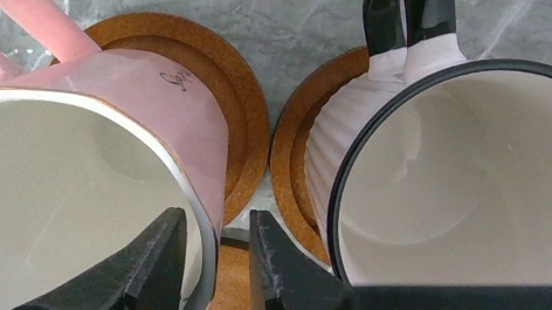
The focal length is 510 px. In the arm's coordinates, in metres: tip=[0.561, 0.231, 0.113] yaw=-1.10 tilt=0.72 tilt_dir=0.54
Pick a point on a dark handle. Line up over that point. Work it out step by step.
Dark handle: pixel (408, 2)
Spot straight below the gripper: (237, 169)
Error right in the image ≈ 0.054 m
Error up in the image ≈ 0.062 m
Image right, in the arm's axes = (cos(yaw), sin(yaw)) = (cos(-1.10), sin(-1.10)) = (0.454, -0.891)
Image up, in the arm's axes = (-sin(yaw), cos(yaw)) = (0.891, 0.454)
Move = error right × image right + error up × image up = 0.054 × (0.454, -0.891) + 0.062 × (0.891, 0.454) = (0.080, -0.020) m
Target = tip + move = (0.561, 0.231) + (0.080, -0.020) = (0.641, 0.211) m
Length of the move = √(0.080² + (-0.020)²) = 0.082 m
Lined up to begin with (within 0.02 m)? 0.082 ≥ 0.02, so no
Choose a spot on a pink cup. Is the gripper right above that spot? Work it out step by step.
Pink cup: pixel (36, 180)
Spot straight below the gripper: (237, 169)
Error right in the image ≈ -0.061 m
Error up in the image ≈ 0.008 m (measured in the arm's xy plane; from this camera angle, the point appears below the landing spot)
Image right, in the arm's axes = (cos(yaw), sin(yaw)) = (cos(-1.10), sin(-1.10)) = (0.454, -0.891)
Image up, in the arm's axes = (-sin(yaw), cos(yaw)) = (0.891, 0.454)
Move = error right × image right + error up × image up = -0.061 × (0.454, -0.891) + 0.008 × (0.891, 0.454) = (-0.021, 0.058) m
Target = tip + move = (0.561, 0.231) + (-0.021, 0.058) = (0.540, 0.289) m
Length of the move = √((-0.021)² + 0.058²) = 0.062 m
Lined up (within 0.02 m)? 0.062 ≥ 0.02, so no
